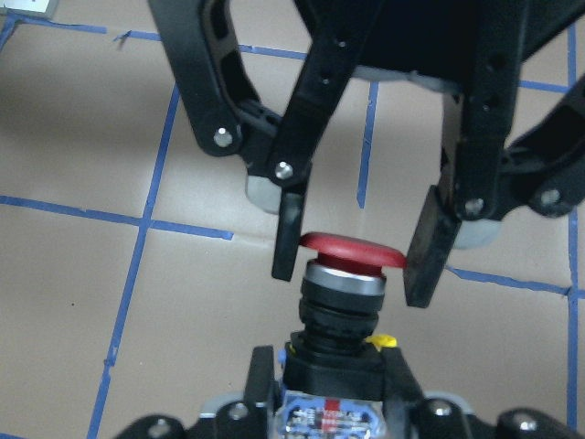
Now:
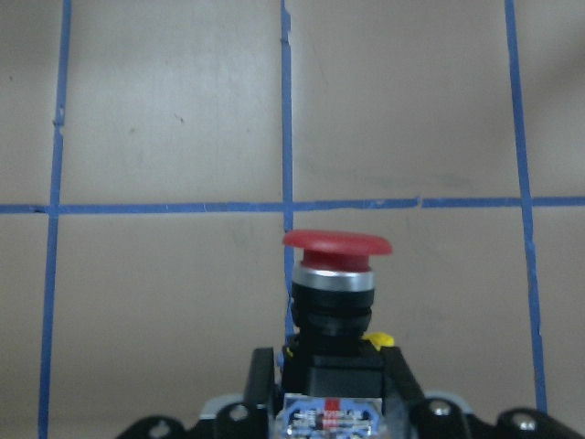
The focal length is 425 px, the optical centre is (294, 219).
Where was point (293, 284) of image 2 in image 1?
moved
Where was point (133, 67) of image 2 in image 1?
[193, 317]
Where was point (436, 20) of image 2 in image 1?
[498, 323]
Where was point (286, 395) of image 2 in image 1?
moved
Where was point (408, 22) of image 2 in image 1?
[470, 319]
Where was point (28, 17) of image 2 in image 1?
[102, 245]
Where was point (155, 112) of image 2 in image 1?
[206, 370]
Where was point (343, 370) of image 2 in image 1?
moved
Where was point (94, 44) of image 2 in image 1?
[160, 285]
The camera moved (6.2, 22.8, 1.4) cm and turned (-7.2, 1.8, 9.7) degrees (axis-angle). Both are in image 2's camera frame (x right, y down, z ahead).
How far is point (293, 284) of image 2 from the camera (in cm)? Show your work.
Same point in image 1: it moved, so can't triangulate
Estimated depth ≈ 15.9 cm
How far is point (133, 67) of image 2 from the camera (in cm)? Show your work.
Same point in image 1: (193, 317)
Lens distortion: small
With the camera's turn undone = (193, 317) rotated by (7.2, -1.8, -9.7) degrees = (195, 279)
Shift in y = 279 − 67 = 212 px
Pixels from centre = 279 − 219 = 60 px
Depth = (focal length × move down − pixels from centre × move ahead) / shift = (425 × 22.8 − 60 × 1.4) / 212 = (9690 − 84) / 212 = 9606 / 212 = 45.3 cm
